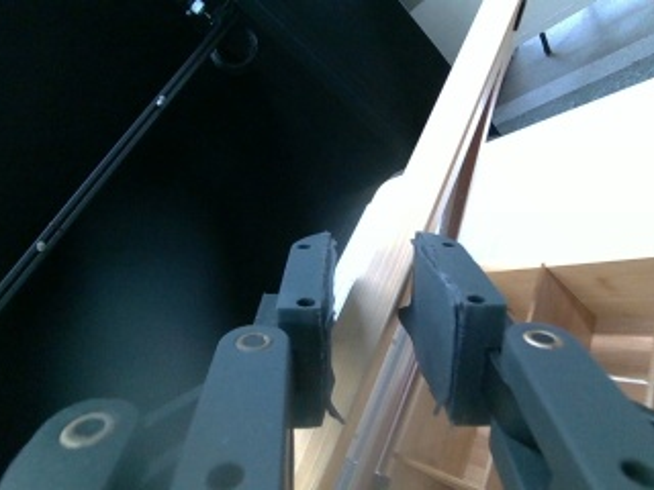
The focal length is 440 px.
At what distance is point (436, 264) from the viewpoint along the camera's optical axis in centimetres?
9.1

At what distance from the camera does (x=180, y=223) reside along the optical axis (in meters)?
1.373

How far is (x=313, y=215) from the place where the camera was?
1677 millimetres

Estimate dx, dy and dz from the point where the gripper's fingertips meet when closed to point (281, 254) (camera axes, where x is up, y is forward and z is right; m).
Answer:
(-0.024, 1.475, -0.174)

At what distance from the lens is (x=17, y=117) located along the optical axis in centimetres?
113.4

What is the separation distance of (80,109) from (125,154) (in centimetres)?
16.0

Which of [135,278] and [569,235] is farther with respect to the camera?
[135,278]

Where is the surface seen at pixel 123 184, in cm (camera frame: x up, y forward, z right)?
(17.3, 127.7, -58.3)

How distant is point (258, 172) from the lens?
155.7 centimetres

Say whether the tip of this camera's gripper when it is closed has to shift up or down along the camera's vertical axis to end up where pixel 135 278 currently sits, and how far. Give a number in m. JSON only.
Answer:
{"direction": "down", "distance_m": 0.088}

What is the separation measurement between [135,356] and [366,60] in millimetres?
1164

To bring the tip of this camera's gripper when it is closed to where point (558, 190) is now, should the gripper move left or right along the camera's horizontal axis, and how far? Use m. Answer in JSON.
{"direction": "right", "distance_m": 0.208}

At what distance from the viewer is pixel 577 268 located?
0.262 m

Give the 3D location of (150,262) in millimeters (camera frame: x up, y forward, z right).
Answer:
(-51, 1305, -518)

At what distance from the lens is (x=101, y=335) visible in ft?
3.964

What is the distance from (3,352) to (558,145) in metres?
1.244

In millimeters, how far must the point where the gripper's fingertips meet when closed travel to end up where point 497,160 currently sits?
463

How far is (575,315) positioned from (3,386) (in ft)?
4.119

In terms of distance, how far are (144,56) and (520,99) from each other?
1513 mm

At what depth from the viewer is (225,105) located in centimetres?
150.7

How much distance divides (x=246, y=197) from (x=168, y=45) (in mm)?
530

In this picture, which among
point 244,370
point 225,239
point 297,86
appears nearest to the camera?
point 244,370

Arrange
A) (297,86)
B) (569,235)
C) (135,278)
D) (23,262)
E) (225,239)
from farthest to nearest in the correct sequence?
(297,86) → (225,239) → (135,278) → (23,262) → (569,235)

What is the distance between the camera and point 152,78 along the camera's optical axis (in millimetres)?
1358

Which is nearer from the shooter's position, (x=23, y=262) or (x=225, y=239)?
(x=23, y=262)

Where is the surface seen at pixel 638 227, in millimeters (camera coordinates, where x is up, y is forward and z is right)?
(13, 327, 234)

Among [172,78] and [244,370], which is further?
[172,78]
